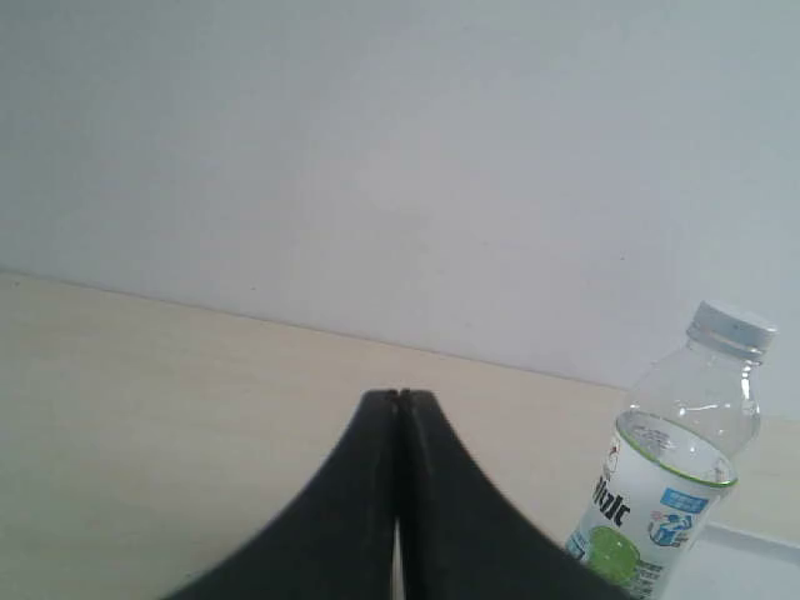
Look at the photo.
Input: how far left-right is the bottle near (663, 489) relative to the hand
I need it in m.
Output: 0.144m right
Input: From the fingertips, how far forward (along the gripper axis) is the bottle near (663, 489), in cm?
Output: 17.7cm
